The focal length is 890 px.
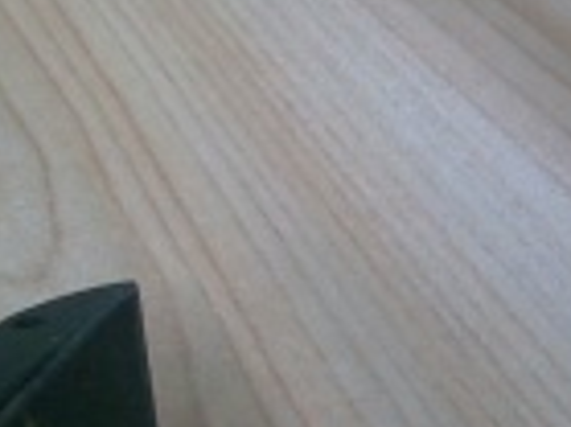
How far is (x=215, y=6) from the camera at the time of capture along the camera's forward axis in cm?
13.0

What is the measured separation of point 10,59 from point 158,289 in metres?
0.04

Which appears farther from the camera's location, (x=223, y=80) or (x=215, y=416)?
(x=223, y=80)

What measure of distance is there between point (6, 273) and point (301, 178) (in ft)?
0.12

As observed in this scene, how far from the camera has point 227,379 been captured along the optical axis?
101 millimetres

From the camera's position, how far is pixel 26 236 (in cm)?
11.6

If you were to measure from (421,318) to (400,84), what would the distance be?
0.03 meters

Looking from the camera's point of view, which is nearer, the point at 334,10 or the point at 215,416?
the point at 215,416

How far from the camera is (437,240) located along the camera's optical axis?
0.10 metres

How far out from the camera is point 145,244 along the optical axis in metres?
0.11

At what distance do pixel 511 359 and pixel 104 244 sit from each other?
5.0 centimetres

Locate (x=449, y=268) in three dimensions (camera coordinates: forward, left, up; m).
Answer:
(0.102, -0.019, -0.006)

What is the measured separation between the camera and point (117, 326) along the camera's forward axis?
0.08 meters

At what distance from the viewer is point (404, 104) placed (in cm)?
11.5

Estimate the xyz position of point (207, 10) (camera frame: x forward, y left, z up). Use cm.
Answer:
(12.9, 1.0, 2.8)

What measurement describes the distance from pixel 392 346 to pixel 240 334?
1.7cm

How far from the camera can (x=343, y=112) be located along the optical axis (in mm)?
116

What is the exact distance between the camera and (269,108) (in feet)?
0.39

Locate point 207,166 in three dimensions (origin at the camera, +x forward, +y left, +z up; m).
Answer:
(0.116, 0.009, 0.006)

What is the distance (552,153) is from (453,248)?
18 millimetres
